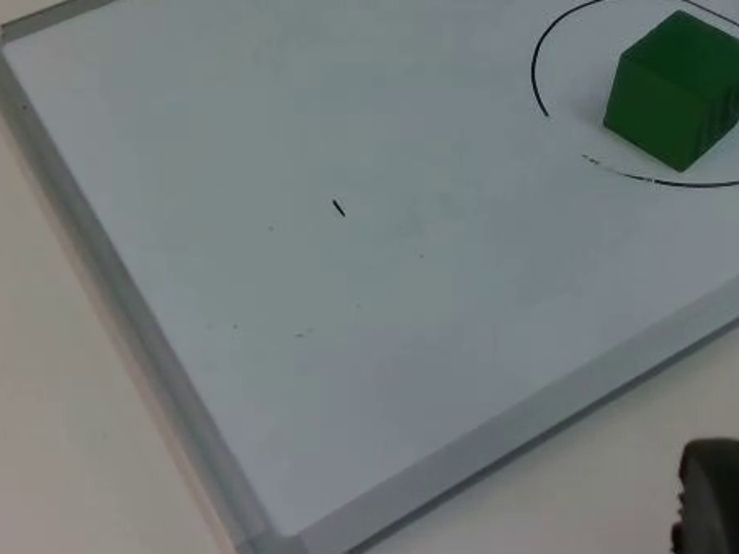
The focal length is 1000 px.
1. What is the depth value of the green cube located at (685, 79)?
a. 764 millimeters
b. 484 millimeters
b
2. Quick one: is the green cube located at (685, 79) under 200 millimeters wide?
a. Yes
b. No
a
